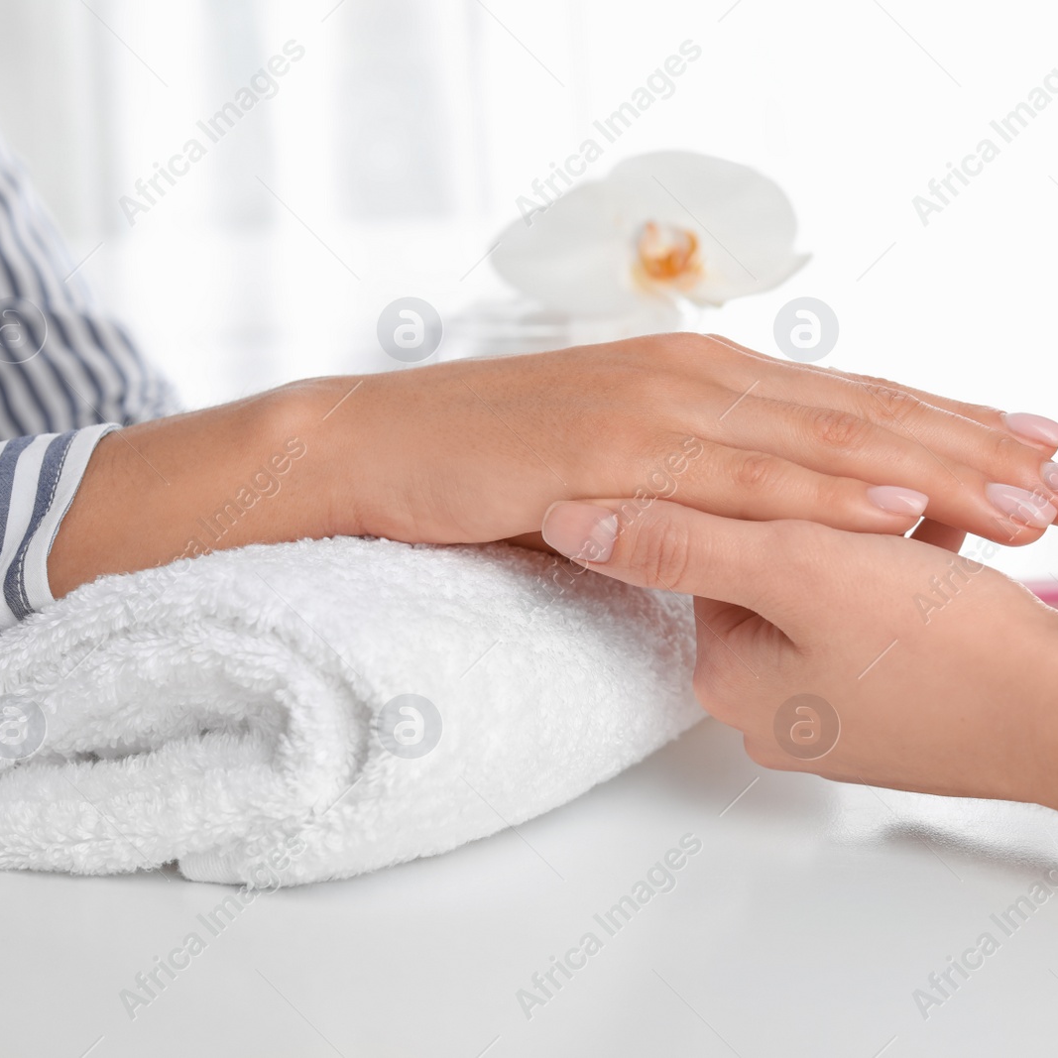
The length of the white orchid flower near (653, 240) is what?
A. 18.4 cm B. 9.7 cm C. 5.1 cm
B. 9.7 cm
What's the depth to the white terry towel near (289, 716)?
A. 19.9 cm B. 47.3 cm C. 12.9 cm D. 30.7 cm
D. 30.7 cm
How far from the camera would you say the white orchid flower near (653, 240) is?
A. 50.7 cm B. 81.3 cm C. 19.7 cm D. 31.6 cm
A. 50.7 cm
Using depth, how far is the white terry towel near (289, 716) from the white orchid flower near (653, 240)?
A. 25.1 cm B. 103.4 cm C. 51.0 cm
A. 25.1 cm
